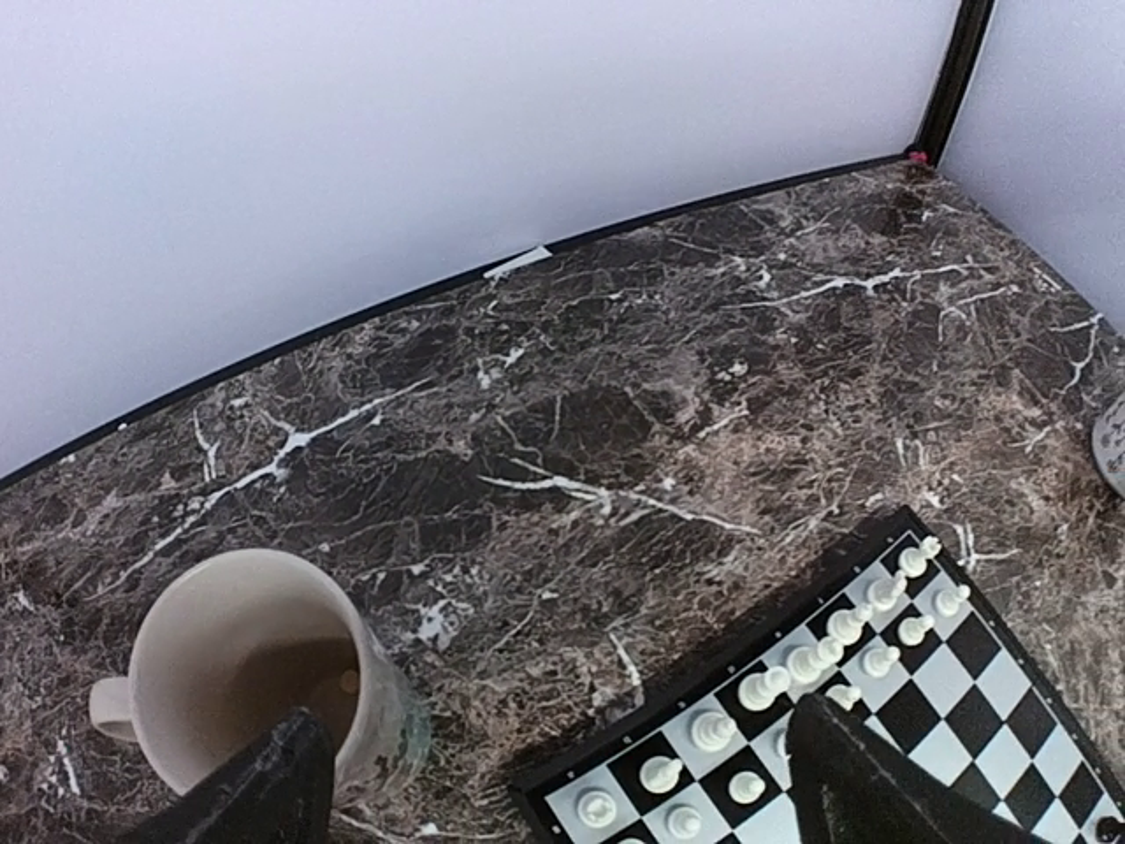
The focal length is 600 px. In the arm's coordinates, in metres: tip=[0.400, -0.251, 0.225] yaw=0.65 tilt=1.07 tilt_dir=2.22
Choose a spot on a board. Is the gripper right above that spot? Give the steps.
Board: pixel (967, 704)
Where the gripper would land: (560, 791)
Error right in the image ≈ 0.224 m
Error up in the image ≈ 0.016 m
Image right, in the arm's axes = (cos(yaw), sin(yaw)) = (cos(0.65), sin(0.65)) = (0.796, 0.605)
Image up, in the arm's axes = (-sin(yaw), cos(yaw)) = (-0.605, 0.796)
Move = error right · image right + error up · image up = 0.224 · (0.796, 0.605) + 0.016 · (-0.605, 0.796) = (0.169, 0.148) m
New position = tip + move = (0.400, -0.251) + (0.169, 0.148) = (0.569, -0.103) m
Length of the move = √(0.169² + 0.148²) = 0.225 m
Lined up (within 0.02 m)? 0.225 ≥ 0.02, so no
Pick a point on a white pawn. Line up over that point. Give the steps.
White pawn: pixel (760, 690)
Where the gripper would land: (560, 791)
Error right in the image ≈ 0.097 m
Error up in the image ≈ 0.042 m
Image right, in the arm's axes = (cos(yaw), sin(yaw)) = (cos(0.65), sin(0.65)) = (0.796, 0.605)
Image up, in the arm's axes = (-sin(yaw), cos(yaw)) = (-0.605, 0.796)
Move = error right · image right + error up · image up = 0.097 · (0.796, 0.605) + 0.042 · (-0.605, 0.796) = (0.052, 0.092) m
New position = tip + move = (0.400, -0.251) + (0.052, 0.092) = (0.452, -0.159) m
Length of the move = √(0.052² + 0.092²) = 0.106 m
Already lined up (within 0.02 m)? 0.106 ≥ 0.02, so no
